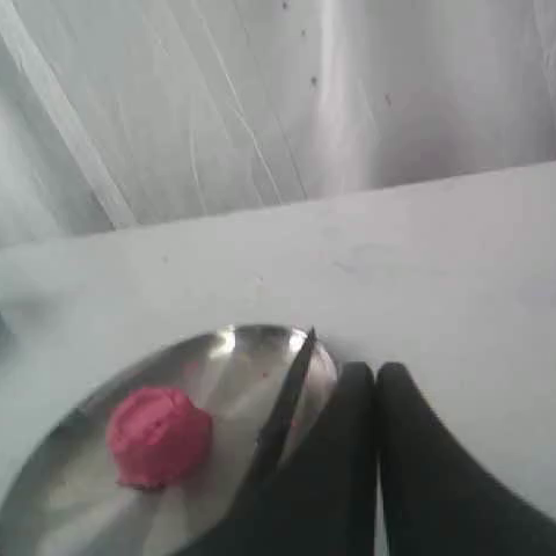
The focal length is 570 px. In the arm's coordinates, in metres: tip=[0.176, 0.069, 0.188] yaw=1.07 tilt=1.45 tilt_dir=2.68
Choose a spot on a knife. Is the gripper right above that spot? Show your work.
Knife: at (286, 403)
Going straight down, the gripper lands: below the picture
Offset right in the picture ~ -0.119 m
Offset up in the picture ~ 0.262 m
Picture right, in the arm's axes = (cos(yaw), sin(yaw)) = (cos(1.07), sin(1.07)) = (0.480, 0.877)
Picture up, in the arm's axes = (-sin(yaw), cos(yaw)) = (-0.877, 0.480)
Move = offset right * picture right + offset up * picture up = -0.119 * (0.480, 0.877) + 0.262 * (-0.877, 0.480) = (-0.287, 0.021) m
Goal = tip + move = (0.176, 0.069) + (-0.287, 0.021) = (-0.111, 0.090) m
Length of the move = sqrt((-0.287)**2 + 0.021**2) = 0.288 m
Lined up (within 0.02 m)? 0.288 >= 0.02, so no
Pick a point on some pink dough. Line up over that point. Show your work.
Pink dough: at (158, 436)
Going straight down, the gripper lands: below the picture
Offset right in the picture ~ -0.205 m
Offset up in the picture ~ 0.225 m
Picture right, in the arm's axes = (cos(yaw), sin(yaw)) = (cos(1.07), sin(1.07)) = (0.480, 0.877)
Picture up, in the arm's axes = (-sin(yaw), cos(yaw)) = (-0.877, 0.480)
Move = offset right * picture right + offset up * picture up = -0.205 * (0.480, 0.877) + 0.225 * (-0.877, 0.480) = (-0.296, -0.072) m
Goal = tip + move = (0.176, 0.069) + (-0.296, -0.072) = (-0.120, -0.003) m
Length of the move = sqrt((-0.296)**2 + (-0.072)**2) = 0.305 m
Lined up to begin with (within 0.02 m)? 0.305 >= 0.02, so no
